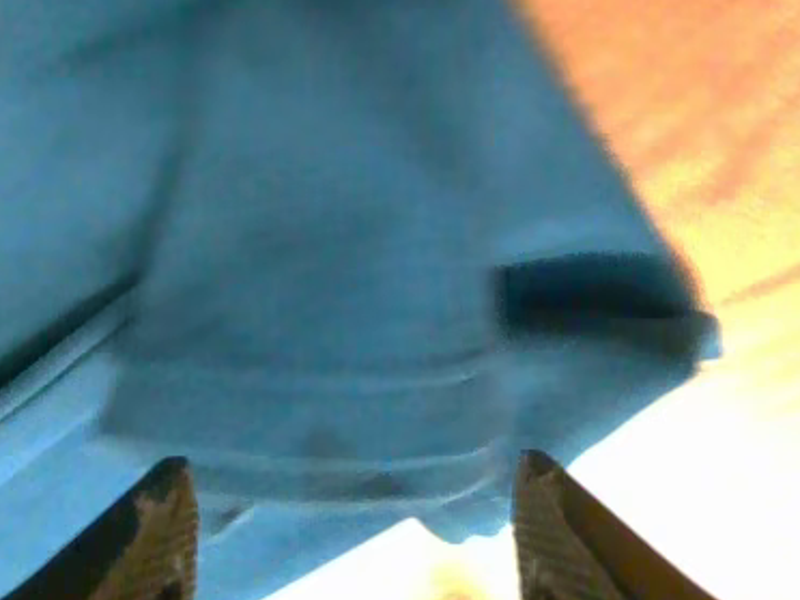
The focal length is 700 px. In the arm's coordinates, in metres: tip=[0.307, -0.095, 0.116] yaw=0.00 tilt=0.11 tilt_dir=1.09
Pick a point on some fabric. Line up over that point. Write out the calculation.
Fabric: at (201, 211)
Where the gripper would land: (335, 270)
Error right in the image ≈ -0.036 m
Error up in the image ≈ 0.012 m
Image right, in the arm's axes = (cos(yaw), sin(yaw)) = (cos(0.00), sin(0.00)) = (1.000, 0.000)
Image up, in the arm's axes = (-sin(yaw), cos(yaw)) = (0.000, 1.000)
Move = error right × image right + error up × image up = -0.036 × (1.000, 0.000) + 0.012 × (0.000, 1.000) = (-0.036, 0.012) m
Goal = tip + move = (0.307, -0.095) + (-0.036, 0.012) = (0.271, -0.083) m
Distance to move = √((-0.036)² + 0.012²) = 0.038 m
Lined up before the move (within 0.02 m)? 0.038 ≥ 0.02, so no
